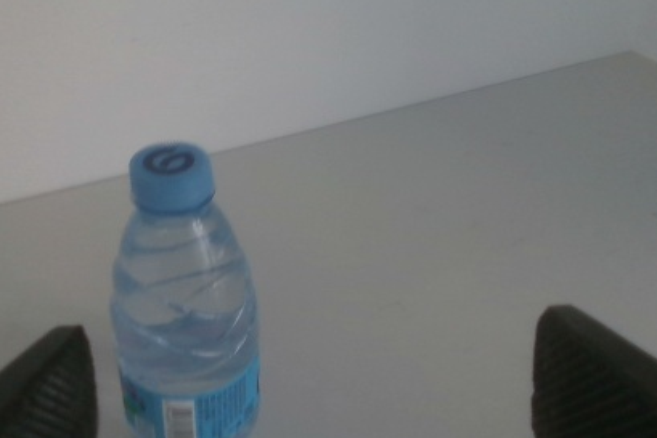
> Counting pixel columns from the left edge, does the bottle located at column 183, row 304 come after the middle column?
no
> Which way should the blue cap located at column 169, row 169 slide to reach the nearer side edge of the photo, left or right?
left
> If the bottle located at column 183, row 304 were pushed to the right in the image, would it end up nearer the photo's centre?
yes
